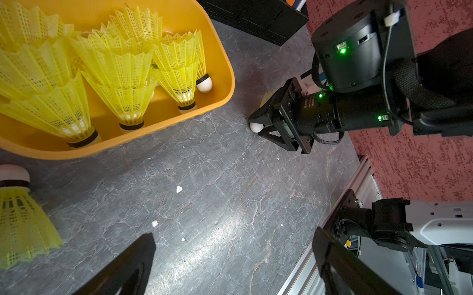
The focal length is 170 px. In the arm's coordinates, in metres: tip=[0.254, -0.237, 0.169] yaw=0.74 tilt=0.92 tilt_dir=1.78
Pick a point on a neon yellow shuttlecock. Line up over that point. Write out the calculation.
Neon yellow shuttlecock: pixel (55, 112)
Spot straight below the gripper: (168, 216)
Gap right in the picture ≈ -0.113 m
Gap up in the picture ≈ 0.084 m
Picture right, in the arm's axes = (cos(yaw), sin(yaw)) = (cos(0.74), sin(0.74)) = (0.738, 0.674)
Picture up, in the arm's axes = (-sin(yaw), cos(yaw)) = (-0.674, 0.738)
Move = gap right · picture right + gap up · picture up = -0.113 · (0.738, 0.674) + 0.084 · (-0.674, 0.738) = (-0.140, -0.014) m
New position = tip + move = (0.254, -0.237) + (-0.140, -0.014) = (0.114, -0.251) m
Length of the move = √((-0.140)² + (-0.014)²) = 0.141 m
Lined up already (within 0.02 m)? 0.141 ≥ 0.02, so no
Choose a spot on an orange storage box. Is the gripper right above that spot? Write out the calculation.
Orange storage box: pixel (184, 15)
Spot straight below the gripper: (168, 216)
Gap right in the picture ≈ -0.017 m (measured in the arm's xy plane; from this camera angle, the point appears right of the landing spot)
Gap up in the picture ≈ 0.267 m
Picture right, in the arm's axes = (cos(yaw), sin(yaw)) = (cos(0.74), sin(0.74)) = (0.738, 0.674)
Picture up, in the arm's axes = (-sin(yaw), cos(yaw)) = (-0.674, 0.738)
Move = gap right · picture right + gap up · picture up = -0.017 · (0.738, 0.674) + 0.267 · (-0.674, 0.738) = (-0.193, 0.186) m
New position = tip + move = (0.254, -0.237) + (-0.193, 0.186) = (0.061, -0.051) m
Length of the move = √((-0.193)² + 0.186²) = 0.268 m
Lined up (within 0.02 m)? 0.268 ≥ 0.02, so no
